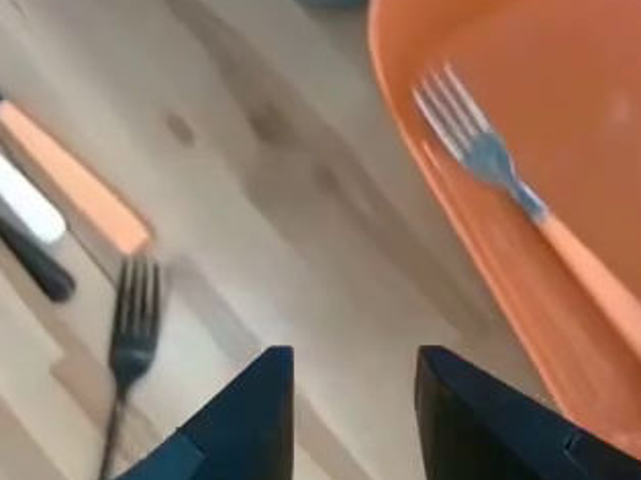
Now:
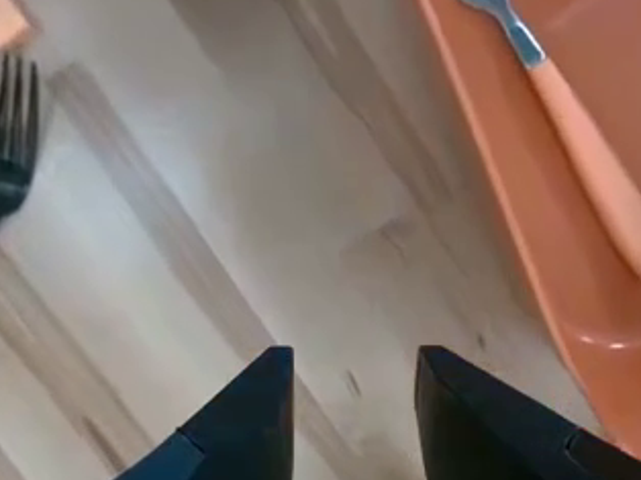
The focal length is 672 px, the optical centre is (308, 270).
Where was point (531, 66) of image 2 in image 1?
[540, 221]
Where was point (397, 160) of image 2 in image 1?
[441, 306]
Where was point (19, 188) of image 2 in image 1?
[147, 355]
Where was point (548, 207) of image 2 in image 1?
[572, 332]
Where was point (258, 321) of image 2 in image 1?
[342, 448]
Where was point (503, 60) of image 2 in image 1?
[517, 220]
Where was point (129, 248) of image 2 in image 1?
hidden
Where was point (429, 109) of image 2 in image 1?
[462, 263]
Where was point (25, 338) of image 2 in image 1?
hidden
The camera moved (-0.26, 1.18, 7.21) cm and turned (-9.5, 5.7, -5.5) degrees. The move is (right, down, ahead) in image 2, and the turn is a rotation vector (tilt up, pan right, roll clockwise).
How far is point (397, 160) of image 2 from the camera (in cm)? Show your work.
In image 1: (441, 306)
Lens distortion: small
With the camera's turn undone = (441, 306) rotated by (9.5, -5.7, 5.5) degrees = (374, 204)
Shift in y = 204 - 160 = 44 px
Pixels from centre = 204 - 270 = -66 px
Depth = (focal length · move down - pixels from centre · move ahead) / shift = (672 · 1.18 - (-66) · 7.21) / 44 = (792.96 - (-475.86)) / 44 = 1268.82 / 44 = 28.8 cm
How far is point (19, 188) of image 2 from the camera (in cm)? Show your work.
In image 1: (147, 355)
Lens distortion: small
With the camera's turn undone = (147, 355) rotated by (9.5, -5.7, 5.5) degrees = (73, 225)
Shift in x = 73 - 19 = 54 px
Pixels from centre = 73 - 308 = -235 px
Depth = (focal length · move right - pixels from centre · move ahead) / shift = (672 · (-0.26) - (-235) · 7.21) / 54 = (-174.72 - (-1694.35)) / 54 = 1519.63 / 54 = 28.1 cm
